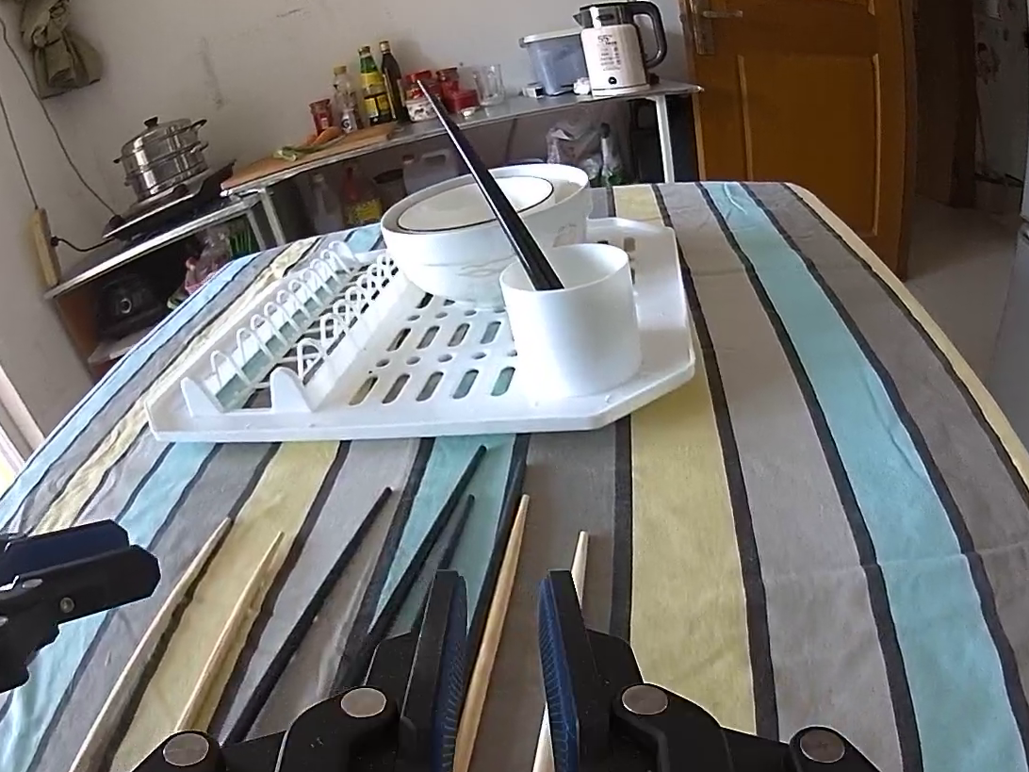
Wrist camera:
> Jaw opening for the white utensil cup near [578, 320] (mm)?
Close to 65 millimeters.
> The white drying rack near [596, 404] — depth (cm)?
I'd say 28.7 centimeters.
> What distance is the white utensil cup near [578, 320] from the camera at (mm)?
Its depth is about 273 millimeters.
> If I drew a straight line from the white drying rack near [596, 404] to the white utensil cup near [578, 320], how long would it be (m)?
Just about 0.044 meters.
